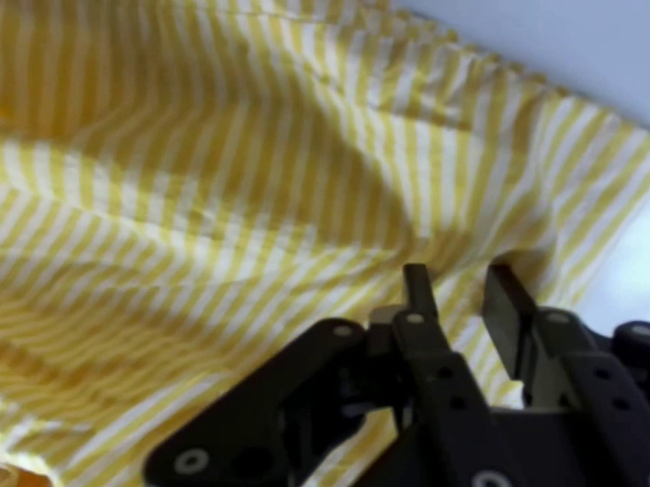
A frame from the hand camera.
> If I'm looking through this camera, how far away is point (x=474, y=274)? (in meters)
approximately 0.170 m
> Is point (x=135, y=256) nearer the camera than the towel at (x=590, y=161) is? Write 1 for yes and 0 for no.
0
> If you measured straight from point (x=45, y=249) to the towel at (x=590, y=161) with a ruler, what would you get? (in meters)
approximately 0.206 m
